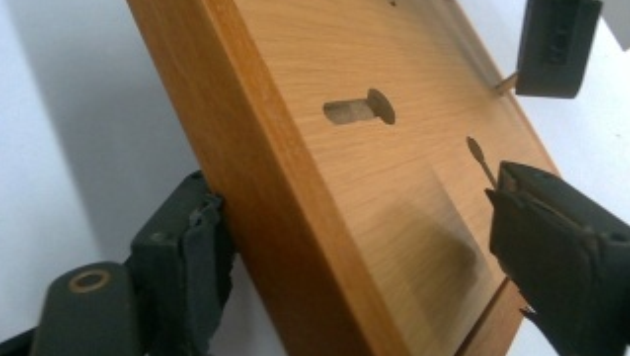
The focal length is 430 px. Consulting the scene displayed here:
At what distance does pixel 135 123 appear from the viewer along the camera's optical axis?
0.122 metres

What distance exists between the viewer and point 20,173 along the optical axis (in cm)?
10.3

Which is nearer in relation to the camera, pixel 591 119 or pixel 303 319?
pixel 303 319

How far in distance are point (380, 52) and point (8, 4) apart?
10.2cm

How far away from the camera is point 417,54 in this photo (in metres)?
0.162

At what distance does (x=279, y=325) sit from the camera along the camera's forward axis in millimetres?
78

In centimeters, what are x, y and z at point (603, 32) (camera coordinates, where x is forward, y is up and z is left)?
(38.6, 13.5, -26.9)

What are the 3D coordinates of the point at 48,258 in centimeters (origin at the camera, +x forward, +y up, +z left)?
(10.0, -1.8, 6.1)

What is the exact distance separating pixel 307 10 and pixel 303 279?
62 mm

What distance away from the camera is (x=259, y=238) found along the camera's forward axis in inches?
2.99

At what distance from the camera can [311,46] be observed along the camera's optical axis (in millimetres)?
95

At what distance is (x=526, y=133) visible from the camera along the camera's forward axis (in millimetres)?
217

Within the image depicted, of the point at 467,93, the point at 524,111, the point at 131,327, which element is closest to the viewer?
the point at 131,327

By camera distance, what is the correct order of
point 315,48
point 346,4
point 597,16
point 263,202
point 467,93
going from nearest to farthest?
point 263,202, point 315,48, point 346,4, point 597,16, point 467,93

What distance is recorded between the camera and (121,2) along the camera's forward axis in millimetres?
132

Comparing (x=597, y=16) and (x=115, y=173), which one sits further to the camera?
(x=597, y=16)

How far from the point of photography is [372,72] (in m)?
0.115

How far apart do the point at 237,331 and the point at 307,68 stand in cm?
7.2

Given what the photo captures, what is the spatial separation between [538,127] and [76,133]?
234mm

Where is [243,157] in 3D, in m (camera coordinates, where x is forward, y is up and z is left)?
(0.074, 0.004, 0.012)

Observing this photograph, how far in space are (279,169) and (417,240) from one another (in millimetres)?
38

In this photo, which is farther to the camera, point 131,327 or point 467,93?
point 467,93
